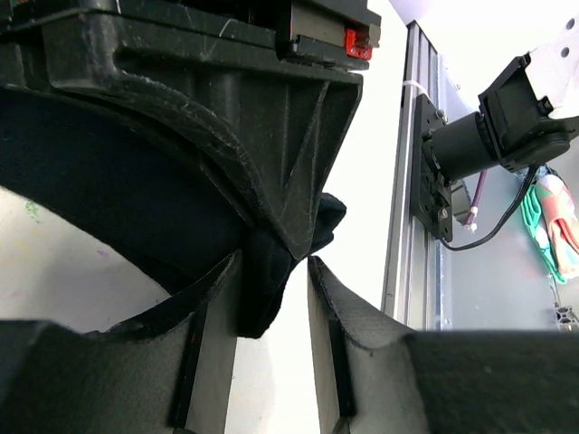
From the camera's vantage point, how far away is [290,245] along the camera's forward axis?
14.4 centimetres

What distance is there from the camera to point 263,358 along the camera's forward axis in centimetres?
18.0

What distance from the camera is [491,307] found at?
42.3cm

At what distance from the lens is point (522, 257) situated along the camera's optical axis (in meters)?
0.60

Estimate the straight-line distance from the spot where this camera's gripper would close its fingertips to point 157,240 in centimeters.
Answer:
5.1

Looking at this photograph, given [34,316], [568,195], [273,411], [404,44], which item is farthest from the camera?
[568,195]

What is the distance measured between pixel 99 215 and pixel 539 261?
2.587ft

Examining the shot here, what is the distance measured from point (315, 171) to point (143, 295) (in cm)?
8.8

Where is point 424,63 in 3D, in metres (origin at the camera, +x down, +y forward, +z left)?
(-0.237, 0.534, -0.208)

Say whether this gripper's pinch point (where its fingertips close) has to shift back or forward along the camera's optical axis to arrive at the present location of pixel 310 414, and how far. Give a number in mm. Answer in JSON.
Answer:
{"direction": "forward", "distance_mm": 41}

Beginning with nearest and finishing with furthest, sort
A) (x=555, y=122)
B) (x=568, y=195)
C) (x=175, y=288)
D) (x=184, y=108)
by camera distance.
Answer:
1. (x=184, y=108)
2. (x=175, y=288)
3. (x=555, y=122)
4. (x=568, y=195)

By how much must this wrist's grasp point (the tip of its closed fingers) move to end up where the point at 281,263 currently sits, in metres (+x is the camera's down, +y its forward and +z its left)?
(0.002, 0.005, -0.003)

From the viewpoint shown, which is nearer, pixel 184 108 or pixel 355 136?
pixel 184 108

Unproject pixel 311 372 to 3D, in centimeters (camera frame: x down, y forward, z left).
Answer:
(8.7, 20.0, -1.3)

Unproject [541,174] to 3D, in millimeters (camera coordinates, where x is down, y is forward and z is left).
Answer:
(-89, 689, -498)

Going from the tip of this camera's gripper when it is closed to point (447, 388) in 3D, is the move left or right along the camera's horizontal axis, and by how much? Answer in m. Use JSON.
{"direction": "right", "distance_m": 0.019}

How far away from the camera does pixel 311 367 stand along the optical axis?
0.20 meters

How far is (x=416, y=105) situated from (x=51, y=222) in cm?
42.3

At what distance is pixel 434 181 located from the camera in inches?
14.99

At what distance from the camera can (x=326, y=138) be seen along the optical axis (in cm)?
13.7

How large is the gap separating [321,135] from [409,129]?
0.30m

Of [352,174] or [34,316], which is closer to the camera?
[34,316]

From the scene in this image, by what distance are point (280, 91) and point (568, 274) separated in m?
0.84

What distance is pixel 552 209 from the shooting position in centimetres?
65.4

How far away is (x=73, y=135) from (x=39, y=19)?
0.265 ft

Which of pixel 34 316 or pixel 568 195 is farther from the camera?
pixel 568 195

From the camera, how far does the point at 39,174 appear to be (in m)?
0.13
